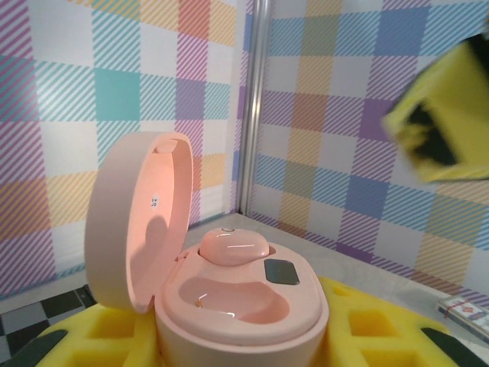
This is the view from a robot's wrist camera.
Direction check: does moving the charging case at column 223, row 316 to the lid mean going left or right in the image?
Left.
Going by the photo, to move the lid to where the pink earbud is, would you go right or left?
Right.
To reach the charging case at column 223, row 316, which vertical direction in the picture must the lid travel?
Down.
depth relative to the camera, the lid vs the charging case at column 223, row 316: farther or closer?
Farther.
When the charging case at column 223, row 316 is the comparison point, does the pink earbud sit closer to the camera or farther from it?
Farther.
